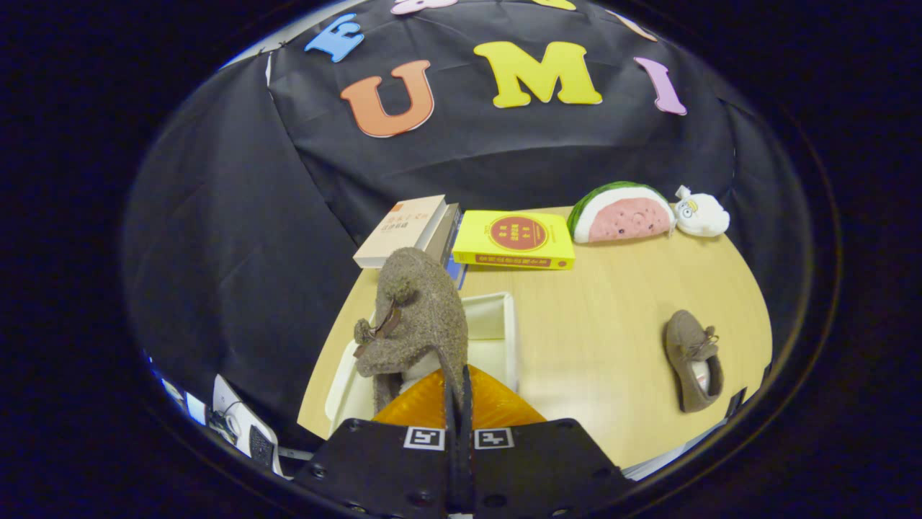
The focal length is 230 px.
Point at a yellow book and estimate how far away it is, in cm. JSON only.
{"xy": [515, 240], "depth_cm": 50.9}
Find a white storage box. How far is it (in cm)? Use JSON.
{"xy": [497, 324], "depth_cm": 31.0}
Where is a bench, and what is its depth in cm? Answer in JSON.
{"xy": [598, 339], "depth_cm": 34.1}
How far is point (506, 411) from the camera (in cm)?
8.6
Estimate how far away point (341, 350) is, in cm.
43.2
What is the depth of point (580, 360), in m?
0.321
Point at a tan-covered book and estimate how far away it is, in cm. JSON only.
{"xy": [400, 231], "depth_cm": 54.5}
